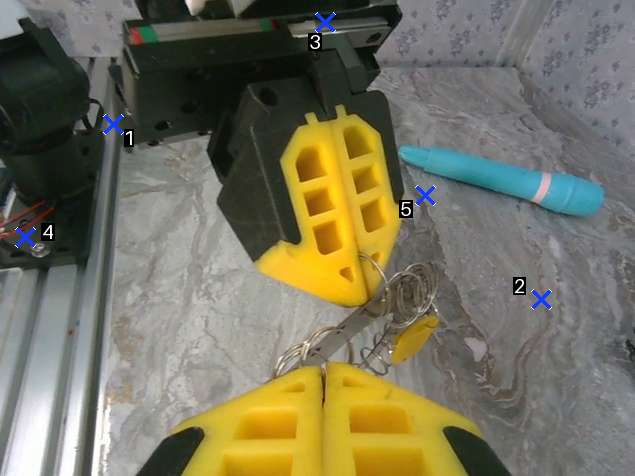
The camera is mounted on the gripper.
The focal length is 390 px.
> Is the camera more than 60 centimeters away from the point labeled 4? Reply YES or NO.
NO
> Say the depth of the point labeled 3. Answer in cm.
around 13.0 centimeters
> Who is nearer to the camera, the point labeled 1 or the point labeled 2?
the point labeled 2
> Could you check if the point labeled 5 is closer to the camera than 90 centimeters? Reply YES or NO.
YES
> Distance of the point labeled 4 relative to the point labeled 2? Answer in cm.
around 48.0 centimeters
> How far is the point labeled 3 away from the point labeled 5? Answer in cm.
around 35.2 centimeters
